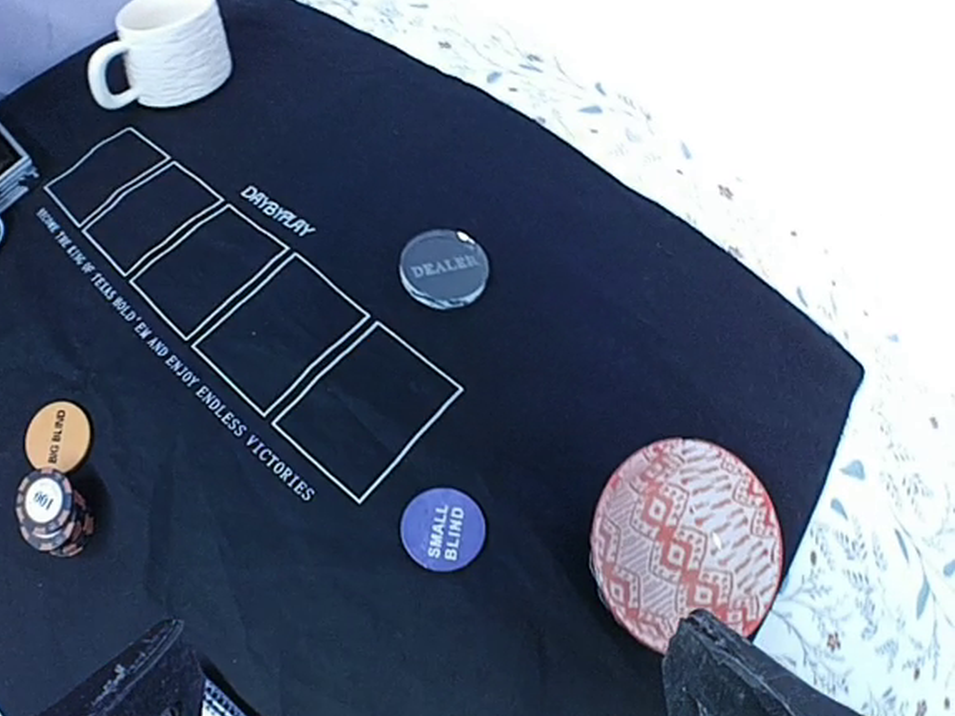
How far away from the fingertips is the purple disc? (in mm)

215 millimeters

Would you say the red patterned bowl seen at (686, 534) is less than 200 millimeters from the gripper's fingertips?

No

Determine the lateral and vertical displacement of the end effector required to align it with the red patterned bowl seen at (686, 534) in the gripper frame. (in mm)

Right 155 millimeters, down 134 millimeters

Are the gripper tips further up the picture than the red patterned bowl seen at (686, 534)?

No

